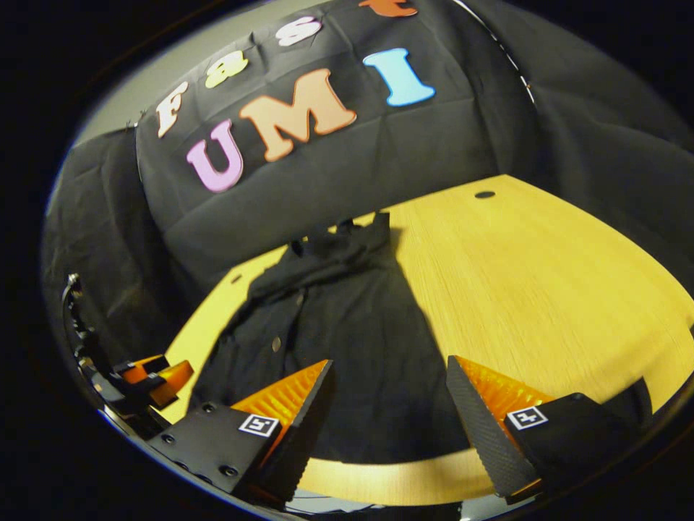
Tell me the distance from the viewpoint to the garment at (358, 318).
~312 mm

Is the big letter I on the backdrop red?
No, it's light blue.

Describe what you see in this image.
A wide, fisheye view shows a gripper with orange and black fingers over a table, with a dark piece of clothing lying between them. Behind the table hangs a black cloth with colourful letters on it. Part of another orange and black gripper shows at the left.

Would you say pixel (252, 119) is behind pixel (544, 221), depth-wise, from the camera's view?
yes

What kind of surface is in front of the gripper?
It is a light yellow wooden tabletop.

Please report the distance between the lens and pixel (395, 377).
~207 mm

In the actual world, the garment at (358, 318) is how far from pixel (395, 377)?
~117 mm

